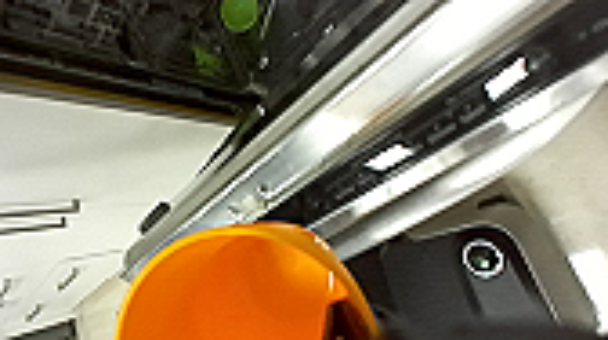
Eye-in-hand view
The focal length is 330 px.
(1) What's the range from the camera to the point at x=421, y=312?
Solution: ~57.0 cm
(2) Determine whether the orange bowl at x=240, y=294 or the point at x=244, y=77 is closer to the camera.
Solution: the orange bowl at x=240, y=294
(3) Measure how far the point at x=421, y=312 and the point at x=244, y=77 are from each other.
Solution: ~76.1 cm
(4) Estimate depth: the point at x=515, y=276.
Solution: ~48.8 cm
